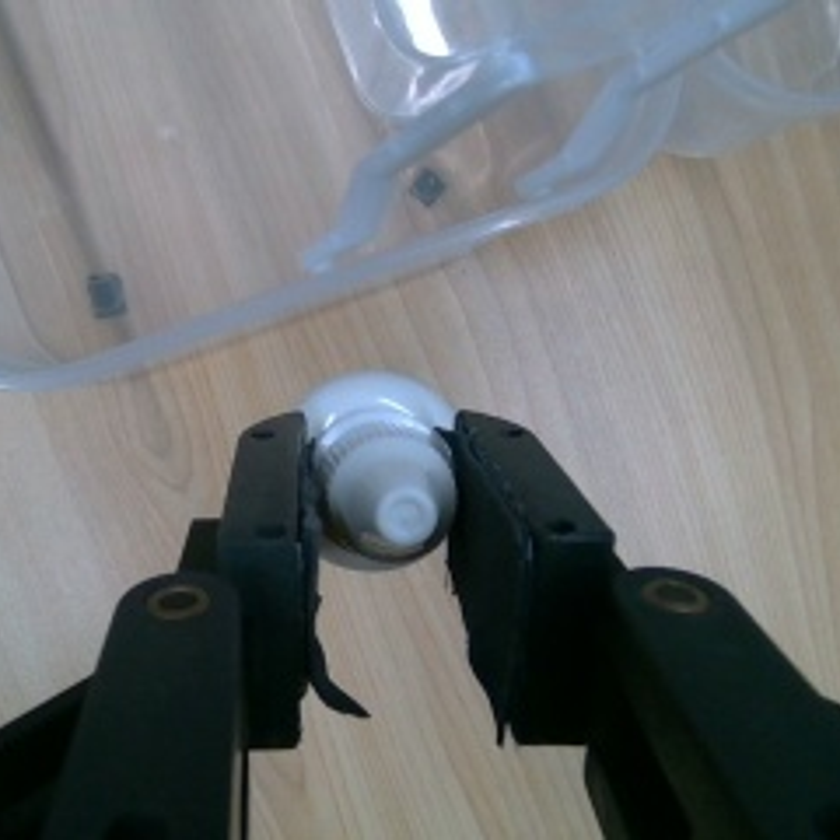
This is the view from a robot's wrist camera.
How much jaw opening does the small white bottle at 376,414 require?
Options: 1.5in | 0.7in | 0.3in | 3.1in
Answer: 0.7in
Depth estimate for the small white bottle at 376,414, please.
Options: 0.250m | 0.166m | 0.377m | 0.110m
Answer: 0.110m
